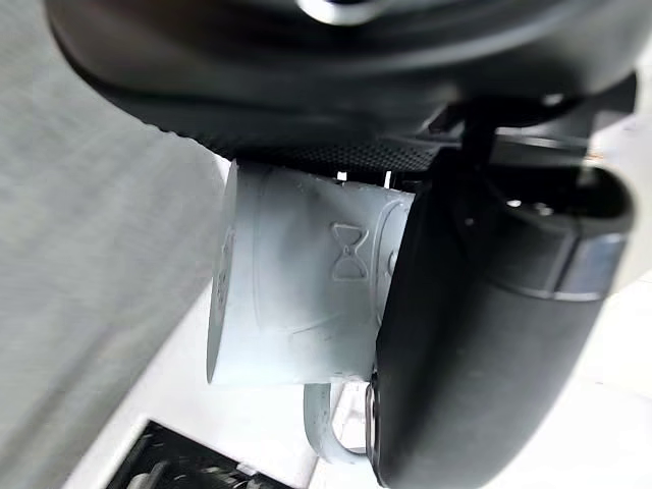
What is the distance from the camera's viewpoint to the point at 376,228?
3.21 inches

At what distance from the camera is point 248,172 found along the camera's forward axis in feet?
0.252

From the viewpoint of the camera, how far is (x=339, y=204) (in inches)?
3.20

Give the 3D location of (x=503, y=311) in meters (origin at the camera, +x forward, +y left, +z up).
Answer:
(0.045, -0.024, -0.008)

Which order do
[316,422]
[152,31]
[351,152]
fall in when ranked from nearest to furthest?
[152,31]
[351,152]
[316,422]

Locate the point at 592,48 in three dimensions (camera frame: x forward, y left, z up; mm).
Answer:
(40, -34, 28)

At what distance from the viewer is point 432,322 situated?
5.3 cm

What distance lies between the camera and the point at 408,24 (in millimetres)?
37

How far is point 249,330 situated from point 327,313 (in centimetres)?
2.0

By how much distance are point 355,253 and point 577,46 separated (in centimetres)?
5.6

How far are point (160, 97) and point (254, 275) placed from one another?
4.0 cm

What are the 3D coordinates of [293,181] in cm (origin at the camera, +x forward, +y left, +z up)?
(7.9, 1.2, 2.0)

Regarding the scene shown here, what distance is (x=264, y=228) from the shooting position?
0.075 metres

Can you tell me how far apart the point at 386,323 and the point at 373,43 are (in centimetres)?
5.2

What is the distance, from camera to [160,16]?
0.124 ft

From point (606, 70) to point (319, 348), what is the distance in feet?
0.248

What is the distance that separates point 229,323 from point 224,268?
0.046 ft

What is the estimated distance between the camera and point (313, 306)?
0.079 meters

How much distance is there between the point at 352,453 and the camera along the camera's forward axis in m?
0.094

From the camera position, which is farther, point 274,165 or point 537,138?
point 274,165

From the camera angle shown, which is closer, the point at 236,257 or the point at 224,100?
the point at 224,100

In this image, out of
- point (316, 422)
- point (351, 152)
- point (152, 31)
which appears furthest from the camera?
point (316, 422)

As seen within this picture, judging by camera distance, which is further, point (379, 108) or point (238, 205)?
point (238, 205)
